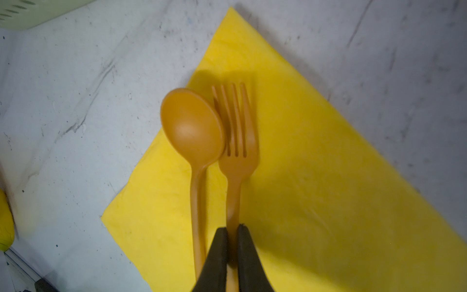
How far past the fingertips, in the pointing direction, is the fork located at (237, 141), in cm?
Looking down the gripper's axis, the fingertips are behind the fork located at (237, 141) by 1.8 centimeters.
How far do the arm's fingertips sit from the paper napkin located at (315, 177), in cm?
The gap from the gripper tips to the paper napkin located at (315, 177) is around 5.6 centimeters.
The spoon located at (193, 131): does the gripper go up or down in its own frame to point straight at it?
To aim directly at the spoon located at (193, 131), the end effector must shift, in its own frame, up.
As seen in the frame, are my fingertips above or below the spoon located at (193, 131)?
The fingertips appear below the spoon located at (193, 131) in the frame.
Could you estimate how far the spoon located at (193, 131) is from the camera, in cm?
In this image, the depth of the spoon located at (193, 131) is roughly 9.1 centimeters.
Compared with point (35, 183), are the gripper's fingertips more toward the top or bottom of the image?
The gripper's fingertips are nearer the bottom of the image than point (35, 183).
